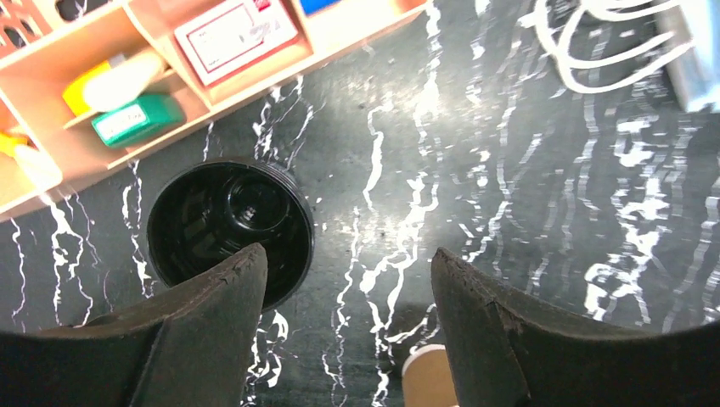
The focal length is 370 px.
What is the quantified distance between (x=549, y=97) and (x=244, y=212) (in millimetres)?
263

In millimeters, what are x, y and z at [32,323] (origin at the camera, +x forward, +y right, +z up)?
(313, -277, -101)

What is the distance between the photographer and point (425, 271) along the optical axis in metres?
0.329

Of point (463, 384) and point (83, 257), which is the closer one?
point (463, 384)

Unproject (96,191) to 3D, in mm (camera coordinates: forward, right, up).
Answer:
(290, -205, 13)

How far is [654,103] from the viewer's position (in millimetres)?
307

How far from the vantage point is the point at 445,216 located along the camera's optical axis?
12.52 inches

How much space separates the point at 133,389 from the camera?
6.1 cm

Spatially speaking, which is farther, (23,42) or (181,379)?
(23,42)

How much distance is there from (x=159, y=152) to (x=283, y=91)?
10.9 centimetres

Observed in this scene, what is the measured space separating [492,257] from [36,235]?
0.385 meters

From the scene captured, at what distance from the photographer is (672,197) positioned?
1.084 ft

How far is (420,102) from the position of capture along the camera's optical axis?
0.960 feet

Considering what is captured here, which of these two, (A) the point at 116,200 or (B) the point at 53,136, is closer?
(B) the point at 53,136

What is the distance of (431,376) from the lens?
11.80 inches

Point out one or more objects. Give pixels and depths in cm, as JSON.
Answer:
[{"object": "red-edged card", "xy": [238, 35], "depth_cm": 23.2}, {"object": "black cup", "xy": [229, 222], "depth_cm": 27.9}]

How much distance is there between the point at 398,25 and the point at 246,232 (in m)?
0.191

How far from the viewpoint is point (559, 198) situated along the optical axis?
32.2 cm
